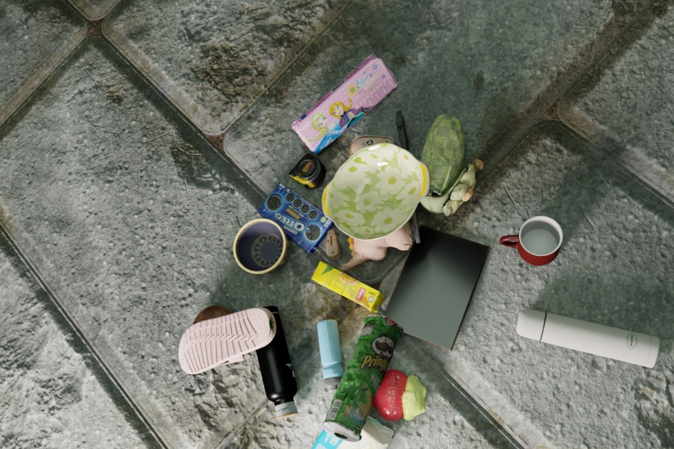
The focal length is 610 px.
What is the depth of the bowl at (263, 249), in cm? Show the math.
Edges: (260, 218), (260, 274)
Physical size ≈ 11.5 cm
Size in the image = 274 − 218 = 56 px
Distance from the camera = focal length × physical size / size in the image = 610 × 11.5 / 56 = 125.3 cm
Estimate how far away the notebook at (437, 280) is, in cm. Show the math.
Edges: (454, 235), (415, 337)
Physical size ≈ 20.6 cm
Size in the image = √((454 − 415)² + (337 − 235)²) = 109 px
Distance from the camera = focal length × physical size / size in the image = 610 × 20.6 / 109 = 115.3 cm
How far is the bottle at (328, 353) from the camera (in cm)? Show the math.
Edges: (326, 319), (334, 388)
Physical size ≈ 13.1 cm
Size in the image = √((334 − 326)² + (388 − 319)²) = 69 px
Distance from the camera = focal length × physical size / size in the image = 610 × 13.1 / 69 = 115.8 cm
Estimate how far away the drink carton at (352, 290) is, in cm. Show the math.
Edges: (315, 269), (381, 304)
Physical size ≈ 14.5 cm
Size in the image = √((381 − 315)² + (304 − 269)²) = 75 px
Distance from the camera = focal length × physical size / size in the image = 610 × 14.5 / 75 = 117.9 cm
